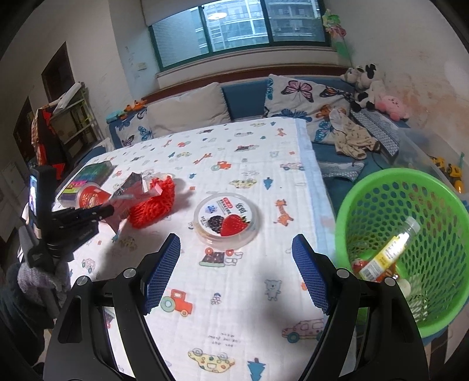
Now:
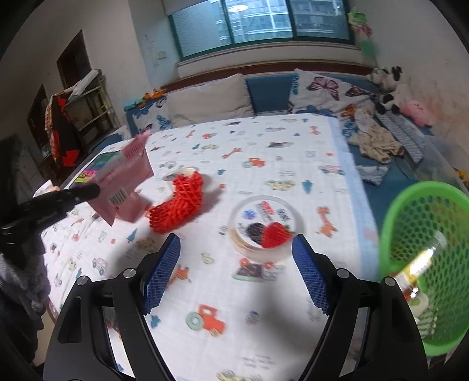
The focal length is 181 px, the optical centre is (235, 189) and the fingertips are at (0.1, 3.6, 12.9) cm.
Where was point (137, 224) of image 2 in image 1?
[119, 226]
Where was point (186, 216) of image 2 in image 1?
[158, 215]
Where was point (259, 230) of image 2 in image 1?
[218, 221]
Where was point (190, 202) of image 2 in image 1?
[160, 203]
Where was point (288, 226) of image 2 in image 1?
[245, 217]
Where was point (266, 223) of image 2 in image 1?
[224, 215]
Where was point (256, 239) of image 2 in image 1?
[216, 229]
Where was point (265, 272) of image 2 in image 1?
[226, 258]
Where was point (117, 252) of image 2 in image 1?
[104, 252]
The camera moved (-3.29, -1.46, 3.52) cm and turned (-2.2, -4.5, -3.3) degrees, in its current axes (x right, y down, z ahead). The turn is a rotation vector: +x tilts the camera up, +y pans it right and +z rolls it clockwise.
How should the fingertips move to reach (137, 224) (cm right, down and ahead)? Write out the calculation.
Same point in image 1: (119, 226)
Lens distortion: too large to triangulate
Depth ≈ 29.1 cm
Right of the camera ≈ -18.0 cm
Down from the camera ≈ 6.5 cm
Offset = (right, down, depth) - fingertips = (-18.0, 6.5, 29.1) - (0.1, 3.6, 12.9) = (-18.1, 2.9, 16.2) cm
Between the fingers? no
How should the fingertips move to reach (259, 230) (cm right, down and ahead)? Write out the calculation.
Same point in image 1: (218, 221)
Lens distortion: small
With the camera's turn undone = (218, 221) rotated by (2.2, 4.5, 3.3) degrees = (231, 213)
Disparity in x = 231 - 259 = -28 px
Pixels from centre = 231 - 235 = -4 px
Depth = (focal length × move right - pixels from centre × move ahead) / disparity = (181 × (-3.29) - (-4) × 3.52) / (-28) = (-595.49 - (-14.08)) / (-28) = -581.41 / (-28) = 20.8 cm
Right of the camera = (x - centre x) × depth / focal length = (259 - 235) × 20.8 / 181 = 2.8 cm
Down from the camera = (y - centre y) × depth / focal length = (230 - 189) × 20.8 / 181 = 4.7 cm
Offset = (right, down, depth) - fingertips = (2.8, 4.7, 20.8) - (0.1, 3.6, 12.9) = (2.7, 1.1, 7.9) cm
Between the fingers? no
